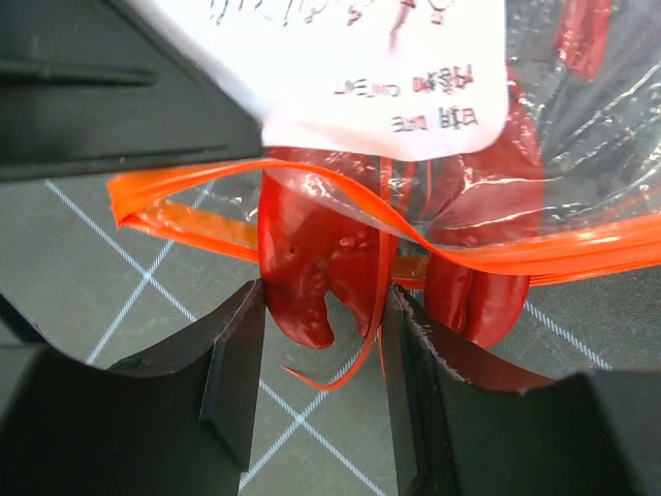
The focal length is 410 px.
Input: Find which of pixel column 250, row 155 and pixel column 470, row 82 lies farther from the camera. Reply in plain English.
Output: Of pixel column 250, row 155 and pixel column 470, row 82, the camera is farther from pixel column 250, row 155.
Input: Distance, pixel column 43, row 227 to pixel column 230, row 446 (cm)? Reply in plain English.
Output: The actual distance between pixel column 43, row 227 and pixel column 230, row 446 is close to 19.3cm.
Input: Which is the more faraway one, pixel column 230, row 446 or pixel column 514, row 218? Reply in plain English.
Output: Comparing pixel column 514, row 218 and pixel column 230, row 446, the more distant object is pixel column 514, row 218.
